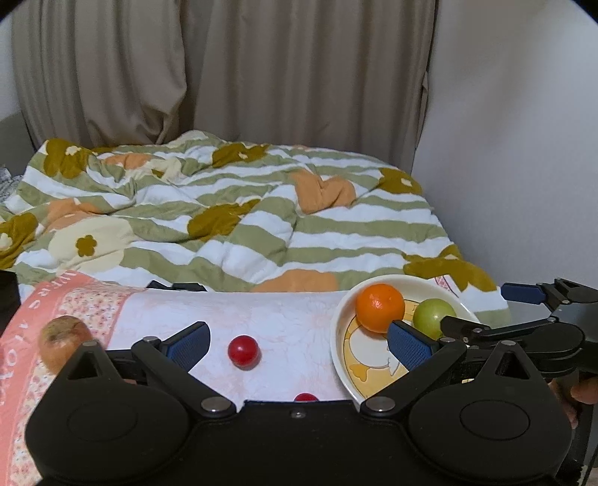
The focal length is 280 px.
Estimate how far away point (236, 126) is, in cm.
125.1
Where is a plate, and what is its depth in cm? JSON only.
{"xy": [366, 366], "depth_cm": 27.8}
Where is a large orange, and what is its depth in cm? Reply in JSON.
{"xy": [378, 304], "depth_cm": 29.2}
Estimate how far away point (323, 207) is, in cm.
83.7
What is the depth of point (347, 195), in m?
0.873
